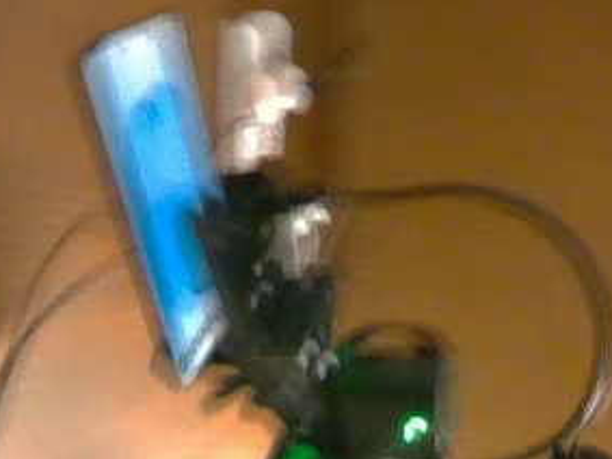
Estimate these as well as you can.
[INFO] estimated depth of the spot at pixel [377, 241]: 106.7 cm
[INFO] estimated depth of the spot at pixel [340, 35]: 113.3 cm
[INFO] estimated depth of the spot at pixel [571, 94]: 99.7 cm
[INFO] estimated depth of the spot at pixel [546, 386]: 98.3 cm
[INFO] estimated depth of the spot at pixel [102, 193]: 56.1 cm
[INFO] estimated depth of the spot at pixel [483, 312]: 101.2 cm
